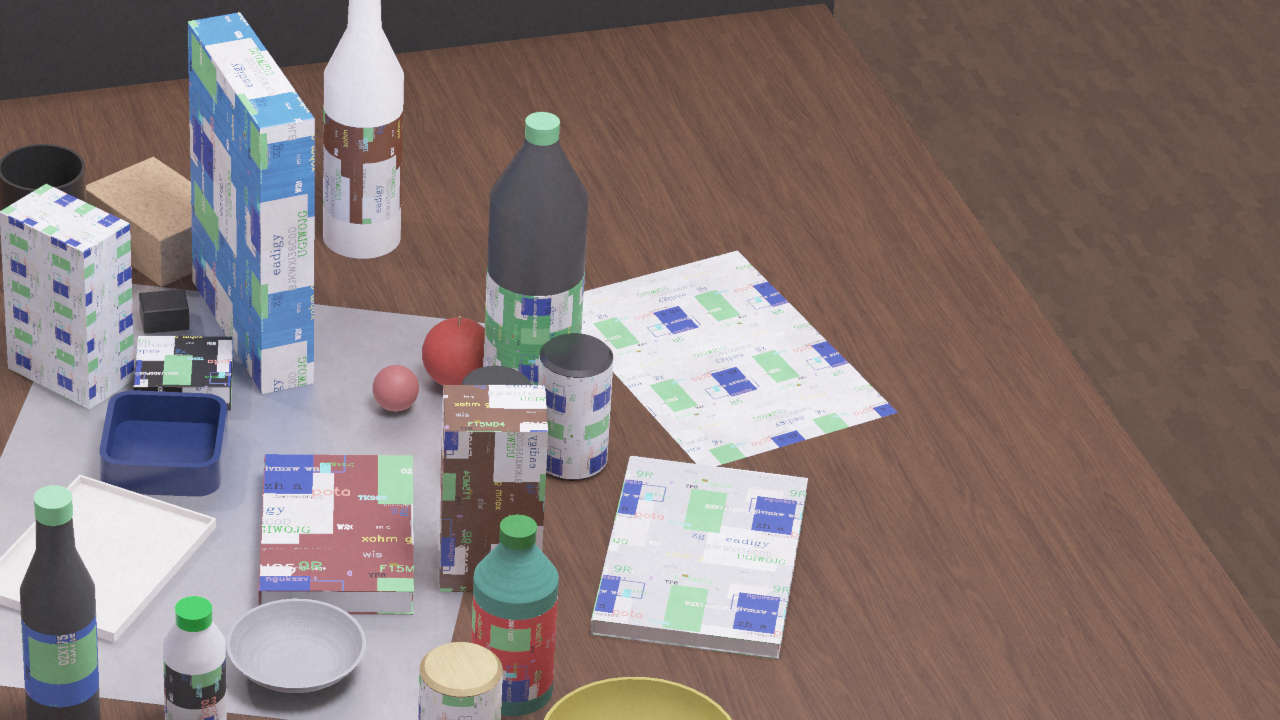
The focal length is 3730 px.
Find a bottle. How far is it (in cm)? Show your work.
Location: (518, 615)
Edges: (472, 613), (556, 617)
Size in the image = √((556 - 472)² + (617 - 613)²) = 84 px
Real size ≈ 6.9 cm
Distance = focal length × real size / size in the image = 3730 × 6.9 / 84 = 306.4 cm
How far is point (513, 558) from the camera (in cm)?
302.3
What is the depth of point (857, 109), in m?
3.911
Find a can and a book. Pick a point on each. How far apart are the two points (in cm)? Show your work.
Can: pixel (576, 404), depth ≈ 330.7 cm
Book: pixel (338, 531), depth ≈ 324.1 cm
Offset across the image ≈ 23.3 cm
Depth offset = 330.7 - 324.1 = 6.6 cm
Straight-line distance = √(offset across the image² + depth offset²) = √(23.3² + 6.6²) = 24.2 cm
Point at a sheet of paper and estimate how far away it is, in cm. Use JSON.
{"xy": [726, 360], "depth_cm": 352.6}
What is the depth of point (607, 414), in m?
3.338
